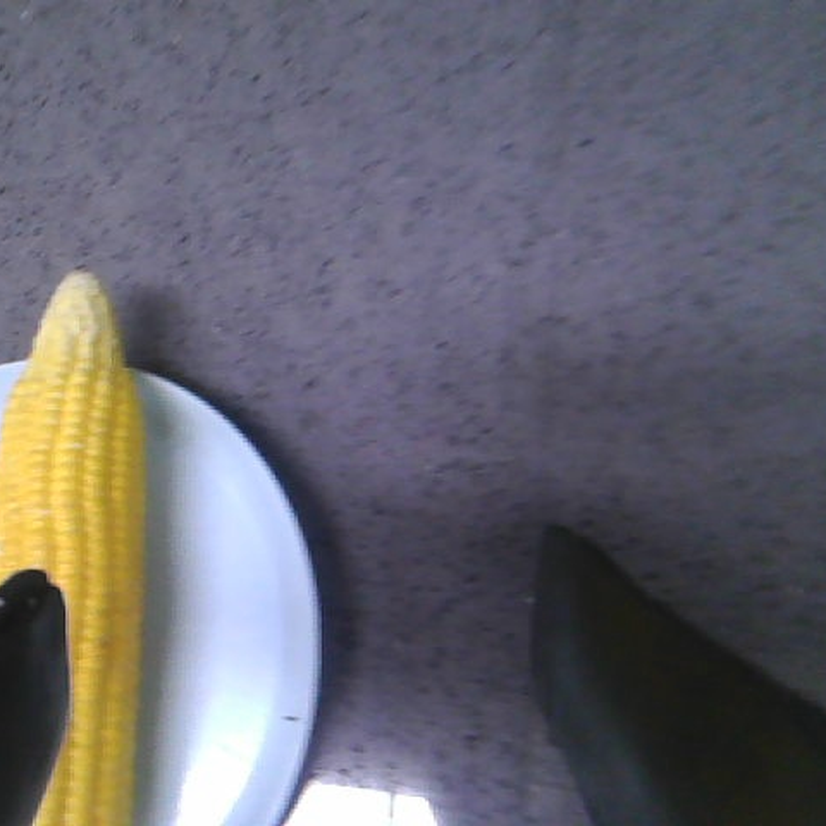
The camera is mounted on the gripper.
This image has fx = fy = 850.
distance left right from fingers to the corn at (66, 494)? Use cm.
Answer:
6.3cm left, approximately.
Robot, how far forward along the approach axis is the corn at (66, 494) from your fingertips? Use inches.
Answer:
4.1in.
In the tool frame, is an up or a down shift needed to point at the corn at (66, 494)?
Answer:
Move the gripper down.
